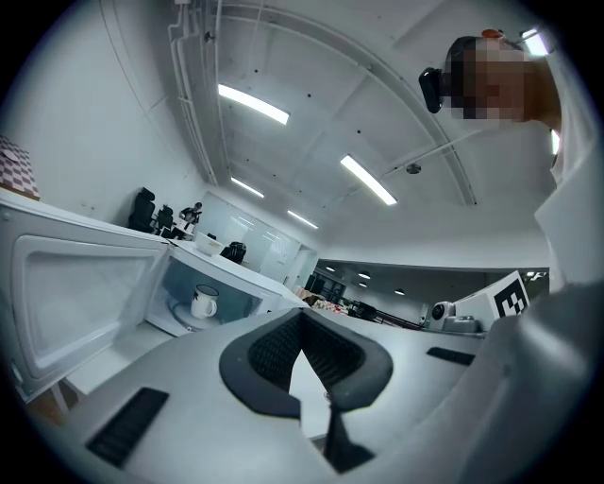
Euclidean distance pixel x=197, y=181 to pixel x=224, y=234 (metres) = 2.20
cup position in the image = x=204, y=301
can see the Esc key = no
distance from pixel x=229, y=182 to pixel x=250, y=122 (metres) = 3.05
